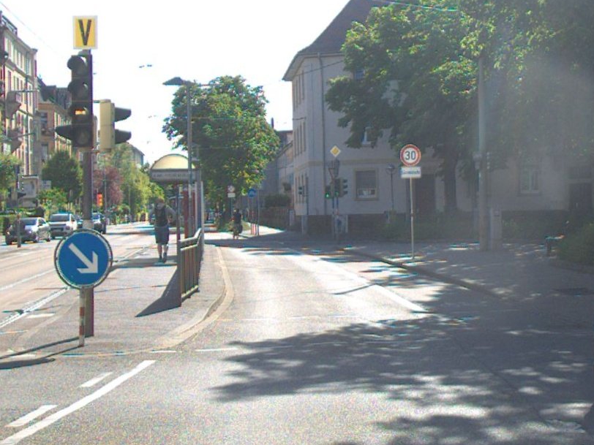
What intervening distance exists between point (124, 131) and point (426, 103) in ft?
124

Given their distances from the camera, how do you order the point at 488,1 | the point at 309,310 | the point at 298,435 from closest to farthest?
the point at 298,435, the point at 309,310, the point at 488,1

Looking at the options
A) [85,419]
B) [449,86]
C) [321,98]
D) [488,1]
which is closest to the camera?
[85,419]

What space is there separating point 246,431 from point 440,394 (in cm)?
213

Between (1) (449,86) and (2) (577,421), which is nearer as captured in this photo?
(2) (577,421)

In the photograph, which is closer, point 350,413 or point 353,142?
point 350,413

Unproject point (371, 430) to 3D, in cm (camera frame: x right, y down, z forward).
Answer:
(52, 138, 822)

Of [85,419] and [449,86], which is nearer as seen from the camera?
[85,419]

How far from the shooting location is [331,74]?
229 ft

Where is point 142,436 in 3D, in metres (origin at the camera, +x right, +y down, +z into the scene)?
(-1.05, 1.40, 8.16)

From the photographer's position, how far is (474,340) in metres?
13.7

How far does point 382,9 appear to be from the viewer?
209ft

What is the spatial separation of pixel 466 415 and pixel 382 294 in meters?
12.8

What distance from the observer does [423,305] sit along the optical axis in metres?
19.6

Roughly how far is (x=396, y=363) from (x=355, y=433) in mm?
3848

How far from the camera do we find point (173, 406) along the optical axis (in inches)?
368

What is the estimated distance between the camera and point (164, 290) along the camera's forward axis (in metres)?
20.7

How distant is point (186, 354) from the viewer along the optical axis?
42.1ft

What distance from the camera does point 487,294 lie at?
21633 mm

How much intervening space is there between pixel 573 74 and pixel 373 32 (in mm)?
41961

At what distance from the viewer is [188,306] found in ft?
59.6

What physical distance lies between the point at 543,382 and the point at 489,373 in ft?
2.40

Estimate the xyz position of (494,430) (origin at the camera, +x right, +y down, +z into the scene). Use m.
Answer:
(1.38, 1.39, 8.26)
